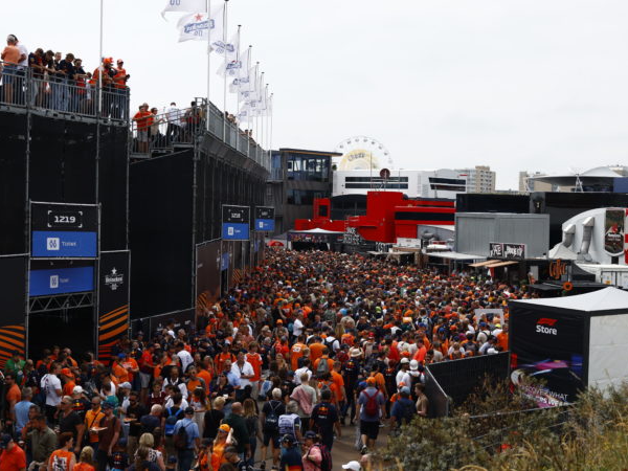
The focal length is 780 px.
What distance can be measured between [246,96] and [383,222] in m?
30.6

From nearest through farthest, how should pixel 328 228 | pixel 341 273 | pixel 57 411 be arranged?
pixel 57 411 → pixel 341 273 → pixel 328 228

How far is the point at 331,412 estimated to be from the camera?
11.2 meters

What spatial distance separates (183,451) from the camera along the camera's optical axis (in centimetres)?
1019

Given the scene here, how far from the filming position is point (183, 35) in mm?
24522

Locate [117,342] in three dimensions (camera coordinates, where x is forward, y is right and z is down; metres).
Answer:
(17.72, -4.40, 2.41)

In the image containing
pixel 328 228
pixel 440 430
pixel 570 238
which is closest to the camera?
pixel 440 430

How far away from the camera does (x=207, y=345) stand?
15059mm

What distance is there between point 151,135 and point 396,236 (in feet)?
148

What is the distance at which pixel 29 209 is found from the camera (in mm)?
16643

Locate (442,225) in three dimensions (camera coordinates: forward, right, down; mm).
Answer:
(65306, 10761, -833)

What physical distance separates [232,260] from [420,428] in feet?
79.3

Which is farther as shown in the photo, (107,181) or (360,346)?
(107,181)

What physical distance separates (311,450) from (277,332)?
749 centimetres

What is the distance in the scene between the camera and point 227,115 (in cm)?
3286

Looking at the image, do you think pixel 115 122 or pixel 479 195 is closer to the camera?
pixel 115 122

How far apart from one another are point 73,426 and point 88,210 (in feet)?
25.9

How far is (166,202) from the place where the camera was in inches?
892

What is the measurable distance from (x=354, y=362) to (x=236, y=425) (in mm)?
4617

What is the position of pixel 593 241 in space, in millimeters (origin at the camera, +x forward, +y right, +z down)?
(43228, 15648, 323)

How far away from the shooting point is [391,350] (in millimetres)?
14686

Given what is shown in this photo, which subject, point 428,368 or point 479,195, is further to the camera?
point 479,195

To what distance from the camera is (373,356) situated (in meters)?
14.7
